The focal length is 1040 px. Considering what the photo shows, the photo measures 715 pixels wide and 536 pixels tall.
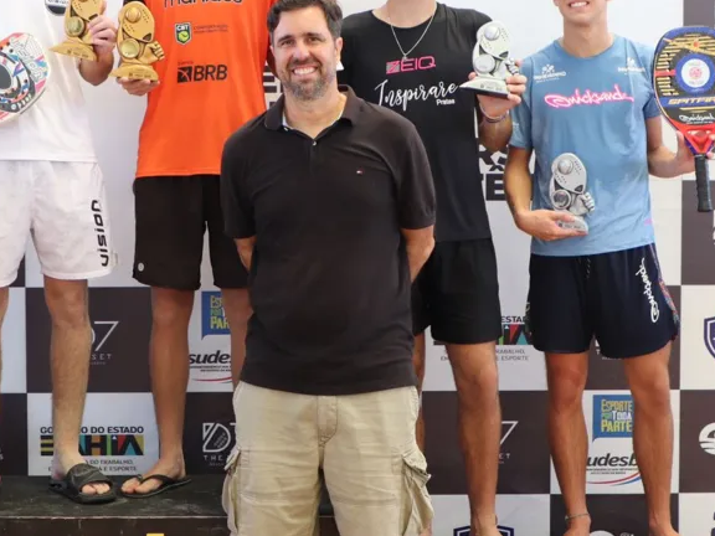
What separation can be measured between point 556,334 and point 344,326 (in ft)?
2.31

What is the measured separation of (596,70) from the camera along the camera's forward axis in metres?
2.92

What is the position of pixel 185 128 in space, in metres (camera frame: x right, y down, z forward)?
(-0.48, -0.39, 2.87)

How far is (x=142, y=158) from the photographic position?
292 centimetres

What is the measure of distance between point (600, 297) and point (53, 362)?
154 cm

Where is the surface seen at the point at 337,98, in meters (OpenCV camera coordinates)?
(-0.05, -0.42, 2.55)

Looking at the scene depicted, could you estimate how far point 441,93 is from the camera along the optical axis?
285 centimetres

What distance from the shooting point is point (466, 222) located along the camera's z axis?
2.84 metres

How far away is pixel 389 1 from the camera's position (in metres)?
2.91

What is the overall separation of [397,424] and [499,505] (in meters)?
1.22

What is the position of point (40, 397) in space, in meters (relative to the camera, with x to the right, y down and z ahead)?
(-1.06, 0.44, 3.44)

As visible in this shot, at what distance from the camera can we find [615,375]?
3.64 m

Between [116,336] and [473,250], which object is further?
[116,336]

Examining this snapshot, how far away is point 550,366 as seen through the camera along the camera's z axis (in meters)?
2.95

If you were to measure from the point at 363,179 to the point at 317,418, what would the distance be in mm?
581

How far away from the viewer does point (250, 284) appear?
265 centimetres

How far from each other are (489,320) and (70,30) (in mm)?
1390

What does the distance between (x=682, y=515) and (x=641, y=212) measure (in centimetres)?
130

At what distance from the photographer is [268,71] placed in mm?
3336

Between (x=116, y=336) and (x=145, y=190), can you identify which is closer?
(x=145, y=190)
